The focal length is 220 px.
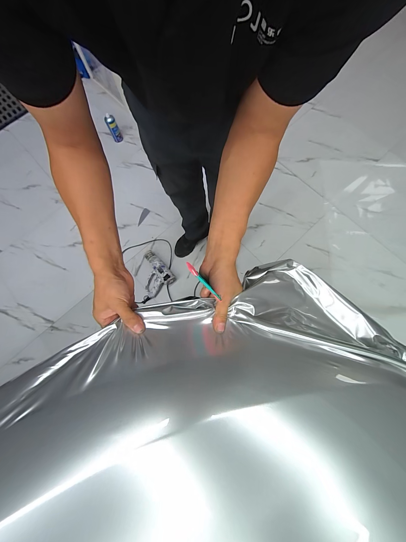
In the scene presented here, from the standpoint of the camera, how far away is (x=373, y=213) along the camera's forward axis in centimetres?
143.9

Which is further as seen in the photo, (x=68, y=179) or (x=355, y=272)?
(x=355, y=272)

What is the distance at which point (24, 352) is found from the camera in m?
1.119

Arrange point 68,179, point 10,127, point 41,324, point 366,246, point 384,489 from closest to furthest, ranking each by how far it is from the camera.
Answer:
point 68,179 → point 384,489 → point 41,324 → point 366,246 → point 10,127

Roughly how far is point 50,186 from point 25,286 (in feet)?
2.325

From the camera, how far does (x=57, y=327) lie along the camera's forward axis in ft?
3.816

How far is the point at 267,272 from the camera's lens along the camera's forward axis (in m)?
0.461

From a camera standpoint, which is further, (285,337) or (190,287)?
(190,287)

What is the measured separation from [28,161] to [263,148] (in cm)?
194.6

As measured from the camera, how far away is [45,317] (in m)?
1.211

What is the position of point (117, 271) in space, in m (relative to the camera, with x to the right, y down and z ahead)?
(-0.152, 0.001, 0.384)

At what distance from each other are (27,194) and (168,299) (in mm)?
1275

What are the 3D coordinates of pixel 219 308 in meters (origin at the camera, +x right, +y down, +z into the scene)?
(0.030, 0.067, 0.386)

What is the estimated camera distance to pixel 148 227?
1.377 meters

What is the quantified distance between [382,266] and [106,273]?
1552 mm

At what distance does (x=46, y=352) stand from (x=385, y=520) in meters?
1.604

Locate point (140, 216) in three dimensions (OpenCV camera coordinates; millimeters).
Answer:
(-399, -352, 1391)

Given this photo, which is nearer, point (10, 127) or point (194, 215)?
point (194, 215)

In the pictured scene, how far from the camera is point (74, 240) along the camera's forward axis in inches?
54.64

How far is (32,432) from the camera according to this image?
1.340ft

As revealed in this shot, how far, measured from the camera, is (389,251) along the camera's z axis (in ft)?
4.380

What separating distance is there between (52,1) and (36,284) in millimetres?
1442

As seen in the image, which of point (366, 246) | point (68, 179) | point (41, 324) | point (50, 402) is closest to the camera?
point (68, 179)
